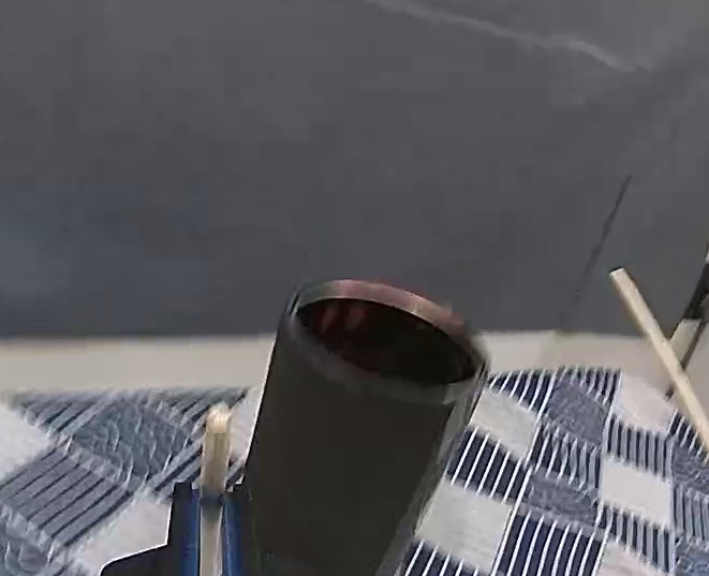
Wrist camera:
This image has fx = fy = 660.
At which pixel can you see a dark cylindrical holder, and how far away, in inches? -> (355, 436), 11.4 inches
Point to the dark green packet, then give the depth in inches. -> not in the image
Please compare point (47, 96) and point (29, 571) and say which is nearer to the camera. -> point (29, 571)
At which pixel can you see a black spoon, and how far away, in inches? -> no black spoon visible
